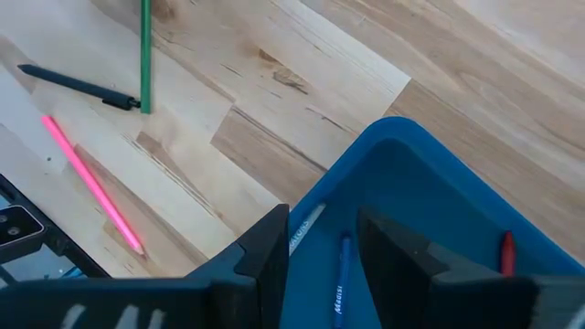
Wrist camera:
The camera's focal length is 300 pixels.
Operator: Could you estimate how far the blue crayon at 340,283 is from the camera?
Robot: 23.1 cm from the camera.
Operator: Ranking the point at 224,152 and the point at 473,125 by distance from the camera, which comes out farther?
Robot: the point at 224,152
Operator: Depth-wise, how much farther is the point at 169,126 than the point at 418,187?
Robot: The point at 169,126 is farther by 4.7 cm.
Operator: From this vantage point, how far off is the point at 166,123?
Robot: 25.7 cm, roughly.
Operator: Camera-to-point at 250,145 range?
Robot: It's roughly 24.0 cm from the lens.
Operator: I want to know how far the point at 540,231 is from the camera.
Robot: 19.4 cm or so.
